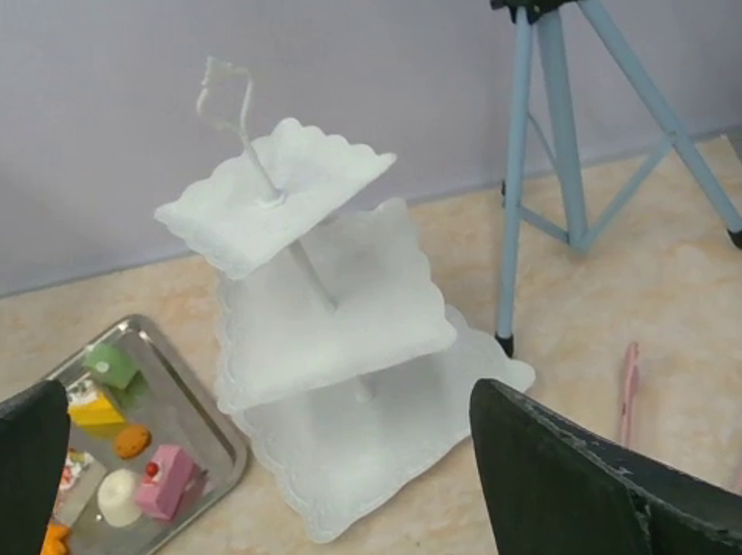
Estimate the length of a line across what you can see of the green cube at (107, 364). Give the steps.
Real size ≈ 6.0 cm
Opposite edges: (89, 352), (130, 381)
Size in the image = √((130 − 89)² + (381 − 352)²) = 50 px
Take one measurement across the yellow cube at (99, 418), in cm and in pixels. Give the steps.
Real size ≈ 6.1 cm
Opposite edges: (78, 397), (115, 435)
Size in the image = √((115 − 78)² + (435 − 397)²) = 53 px
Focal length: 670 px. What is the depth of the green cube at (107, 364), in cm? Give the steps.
Distance = focal length × real size ÷ size in the image = 670 × 6.0 ÷ 50 = 80.4 cm
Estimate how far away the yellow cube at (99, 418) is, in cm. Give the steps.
Distance = focal length × real size ÷ size in the image = 670 × 6.1 ÷ 53 = 77.1 cm
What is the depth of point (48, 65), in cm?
82.3
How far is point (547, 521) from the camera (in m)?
0.106
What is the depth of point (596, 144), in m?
0.801
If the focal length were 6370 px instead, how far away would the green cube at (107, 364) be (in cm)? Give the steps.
Distance = focal length × real size ÷ size in the image = 6370 × 6.0 ÷ 50 = 764.4 cm
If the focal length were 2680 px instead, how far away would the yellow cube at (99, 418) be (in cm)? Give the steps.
Distance = focal length × real size ÷ size in the image = 2680 × 6.1 ÷ 53 = 308.5 cm
